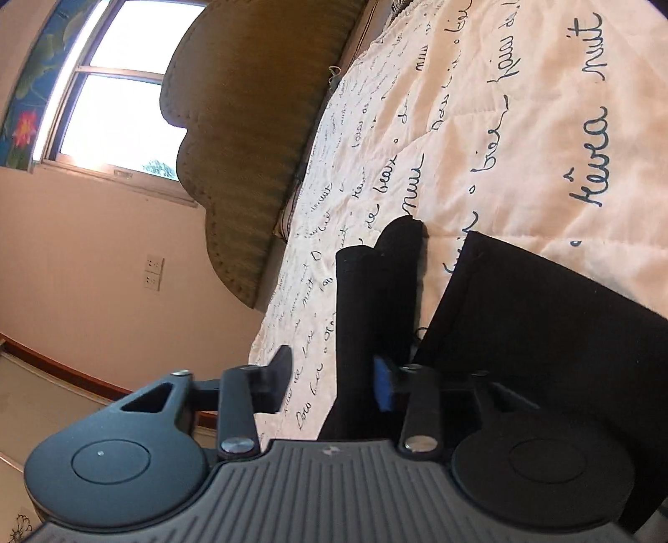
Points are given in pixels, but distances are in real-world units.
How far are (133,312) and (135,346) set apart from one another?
0.650 feet

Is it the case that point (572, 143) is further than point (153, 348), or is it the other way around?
point (153, 348)

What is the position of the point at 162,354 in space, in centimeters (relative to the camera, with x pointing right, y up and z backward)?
(-89.6, -39.0, -144.9)

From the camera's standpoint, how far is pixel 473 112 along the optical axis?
6.08 inches

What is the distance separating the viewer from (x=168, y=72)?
105.5 centimetres

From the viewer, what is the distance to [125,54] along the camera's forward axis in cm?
102.3

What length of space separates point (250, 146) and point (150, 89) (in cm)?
65.3

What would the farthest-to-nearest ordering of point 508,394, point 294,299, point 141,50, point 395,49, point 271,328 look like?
1. point 141,50
2. point 271,328
3. point 294,299
4. point 395,49
5. point 508,394

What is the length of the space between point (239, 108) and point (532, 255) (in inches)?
55.50

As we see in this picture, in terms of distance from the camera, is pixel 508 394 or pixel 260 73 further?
pixel 260 73

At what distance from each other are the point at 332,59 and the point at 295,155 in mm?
514

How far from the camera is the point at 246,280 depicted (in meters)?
1.411

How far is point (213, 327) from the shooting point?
1.474 meters

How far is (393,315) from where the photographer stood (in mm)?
146

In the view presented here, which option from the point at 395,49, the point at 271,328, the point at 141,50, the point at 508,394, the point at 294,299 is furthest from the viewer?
the point at 141,50

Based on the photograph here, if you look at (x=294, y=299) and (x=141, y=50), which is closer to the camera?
(x=294, y=299)

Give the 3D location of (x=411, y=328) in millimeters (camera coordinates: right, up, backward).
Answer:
(39, -23, -150)

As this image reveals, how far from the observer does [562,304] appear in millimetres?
79

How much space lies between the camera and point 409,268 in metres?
0.161

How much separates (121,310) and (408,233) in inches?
64.18

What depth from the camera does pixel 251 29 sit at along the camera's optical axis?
1073mm

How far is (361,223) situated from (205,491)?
0.265 meters

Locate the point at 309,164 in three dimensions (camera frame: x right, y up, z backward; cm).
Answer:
(-5.1, 26.2, -67.0)
